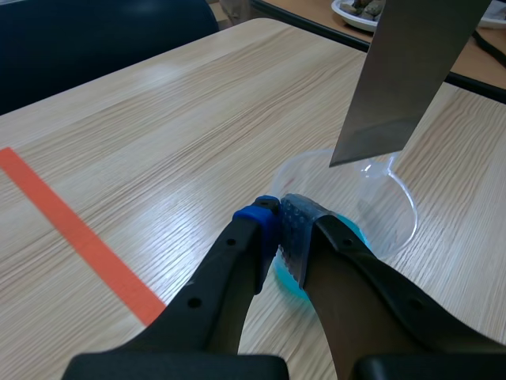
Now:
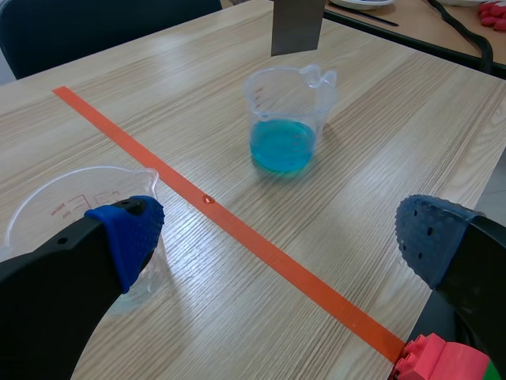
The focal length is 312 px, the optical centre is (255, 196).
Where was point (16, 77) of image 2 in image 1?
out of view
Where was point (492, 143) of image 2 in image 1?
out of view
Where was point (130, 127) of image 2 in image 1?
[97, 219]
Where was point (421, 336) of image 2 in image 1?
out of view
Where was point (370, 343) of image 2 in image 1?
out of view
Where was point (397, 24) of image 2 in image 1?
hidden
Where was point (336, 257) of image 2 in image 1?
out of view
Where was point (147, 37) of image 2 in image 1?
[126, 70]
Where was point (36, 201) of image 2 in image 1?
out of view
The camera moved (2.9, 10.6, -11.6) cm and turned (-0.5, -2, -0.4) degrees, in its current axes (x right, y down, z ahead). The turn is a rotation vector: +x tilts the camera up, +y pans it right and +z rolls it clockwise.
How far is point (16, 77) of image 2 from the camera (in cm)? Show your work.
Match in image 1: out of view, so can't triangulate
Depth by eye ≈ 49.6 cm
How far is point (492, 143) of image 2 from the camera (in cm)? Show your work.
Match in image 1: out of view, so can't triangulate
Depth by eye ≈ 40.8 cm
